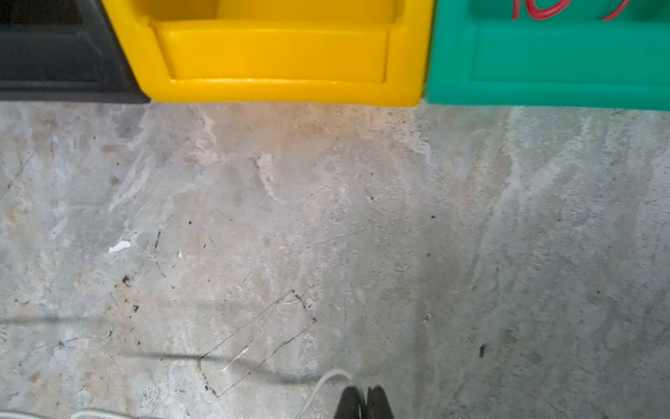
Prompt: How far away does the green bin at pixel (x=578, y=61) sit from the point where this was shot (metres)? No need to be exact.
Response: About 0.11 m.

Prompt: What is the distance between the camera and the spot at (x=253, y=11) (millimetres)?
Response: About 181 mm.

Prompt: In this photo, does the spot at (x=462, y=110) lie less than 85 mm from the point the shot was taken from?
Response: No.

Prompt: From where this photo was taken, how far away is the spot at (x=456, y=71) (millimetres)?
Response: About 119 mm.

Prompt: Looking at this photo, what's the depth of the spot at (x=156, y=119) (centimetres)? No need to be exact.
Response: About 18 cm.

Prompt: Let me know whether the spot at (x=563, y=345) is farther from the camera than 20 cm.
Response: No.

